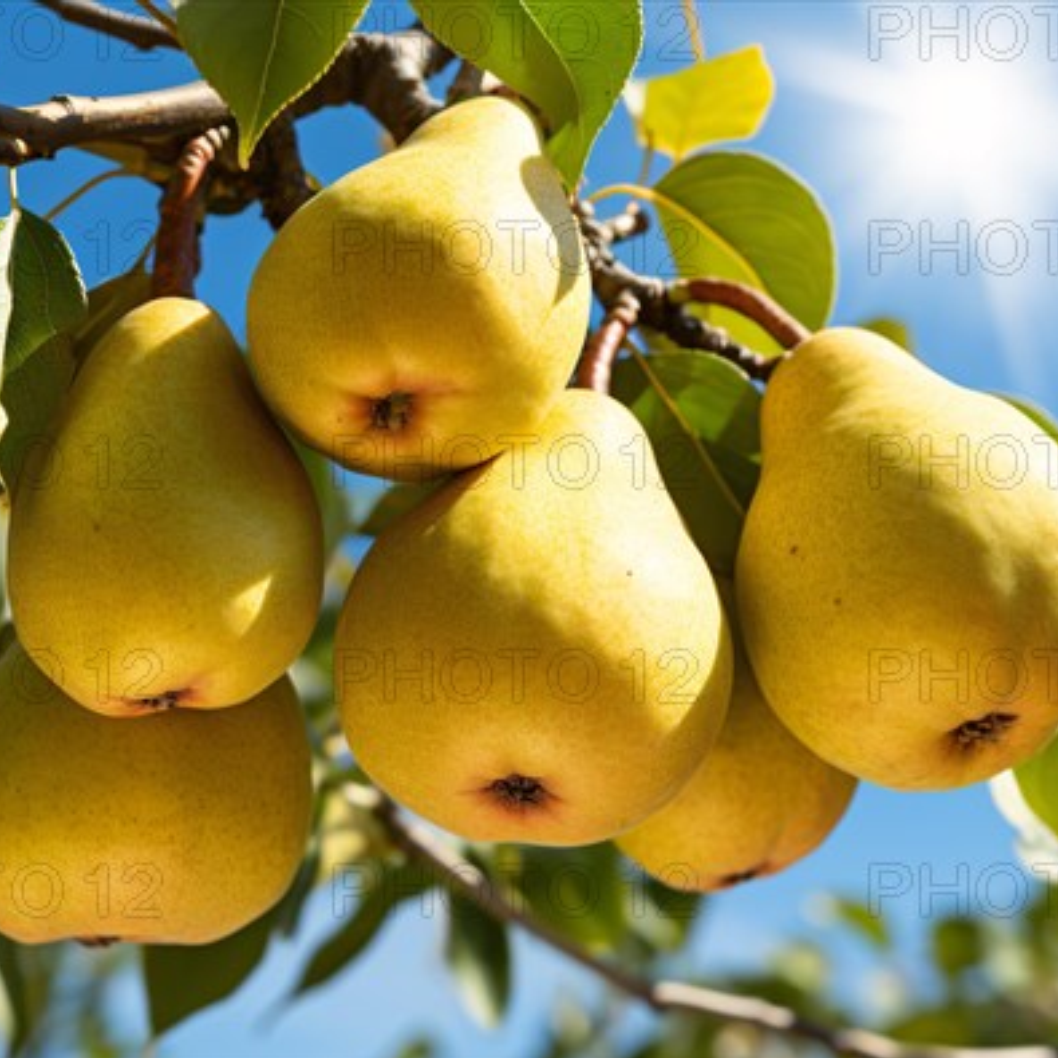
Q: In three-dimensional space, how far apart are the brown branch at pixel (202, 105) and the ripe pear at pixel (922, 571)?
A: 6.5 inches.
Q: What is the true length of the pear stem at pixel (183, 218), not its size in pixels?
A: 1.3 inches.
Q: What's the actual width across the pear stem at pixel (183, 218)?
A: 0.3 inches.
